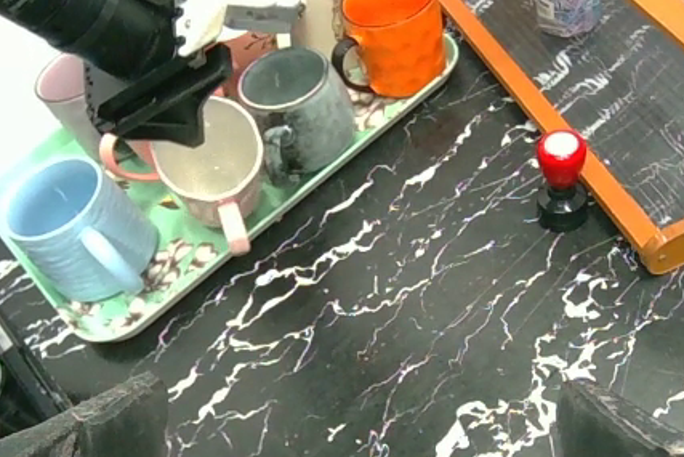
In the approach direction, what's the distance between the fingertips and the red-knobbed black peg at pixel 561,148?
It's 12.6 in.
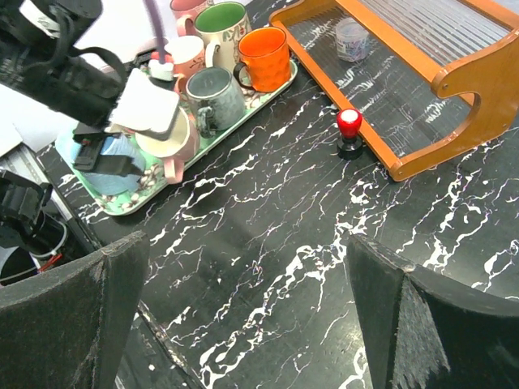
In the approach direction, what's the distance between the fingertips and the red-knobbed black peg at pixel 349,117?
It's 12.6 in.
